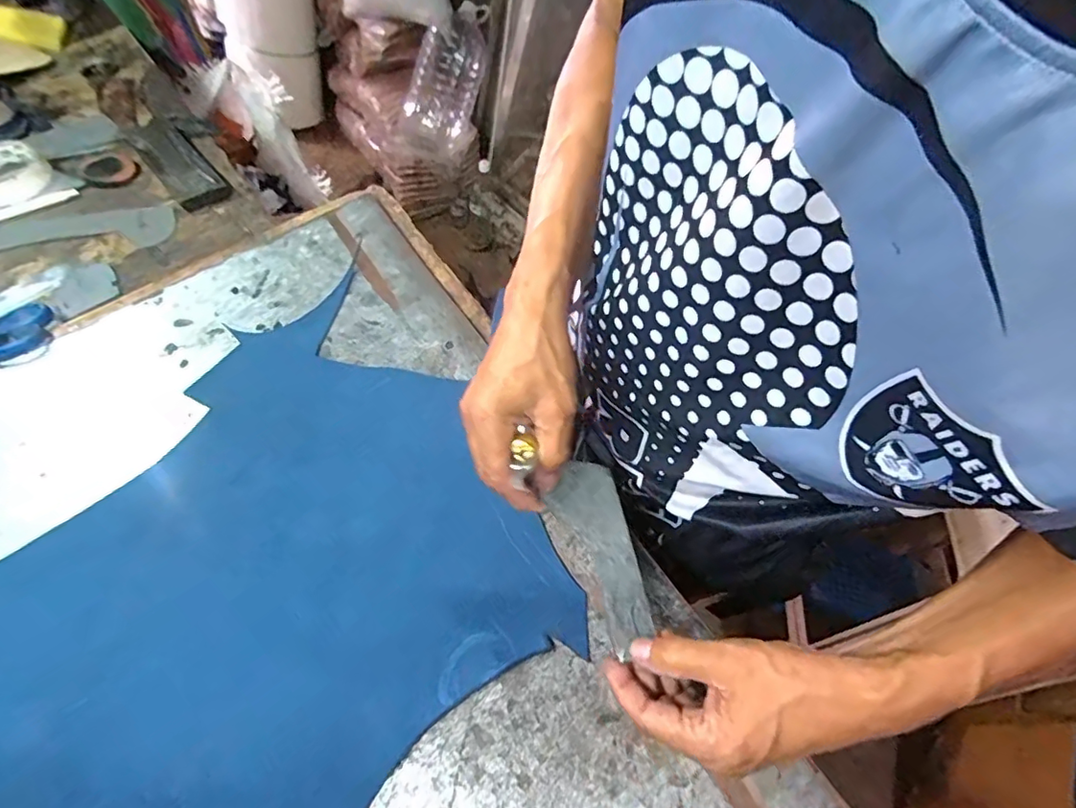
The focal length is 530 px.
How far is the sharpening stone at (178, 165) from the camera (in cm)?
61.4
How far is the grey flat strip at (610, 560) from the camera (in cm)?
35.8
